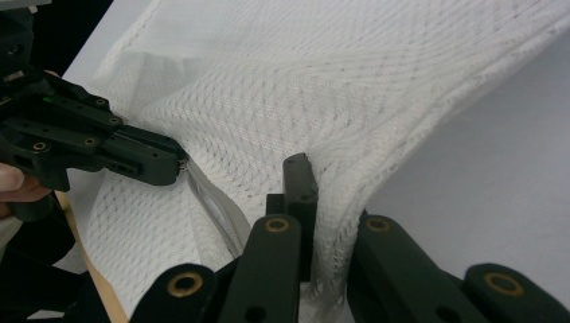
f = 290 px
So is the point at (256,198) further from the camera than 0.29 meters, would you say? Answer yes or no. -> No
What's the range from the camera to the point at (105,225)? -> ~0.208 meters
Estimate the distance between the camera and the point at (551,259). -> ~0.096 meters
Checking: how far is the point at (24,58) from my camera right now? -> ~0.173 meters
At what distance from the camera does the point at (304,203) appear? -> ~0.078 meters
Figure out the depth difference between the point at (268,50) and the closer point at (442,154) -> ~0.074 meters
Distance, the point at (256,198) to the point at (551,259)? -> ~0.116 meters
